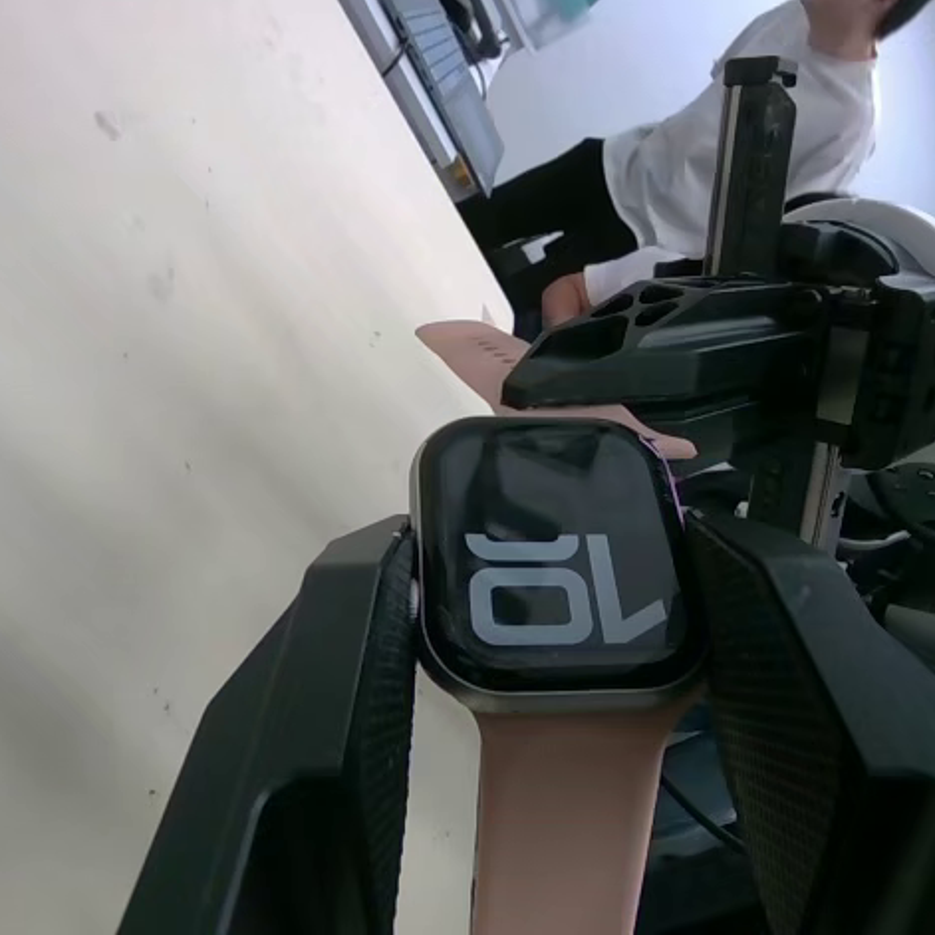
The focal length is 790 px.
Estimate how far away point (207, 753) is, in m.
0.06
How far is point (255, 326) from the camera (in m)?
0.28
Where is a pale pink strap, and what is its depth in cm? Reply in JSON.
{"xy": [566, 781], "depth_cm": 9.3}
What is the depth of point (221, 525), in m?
0.22
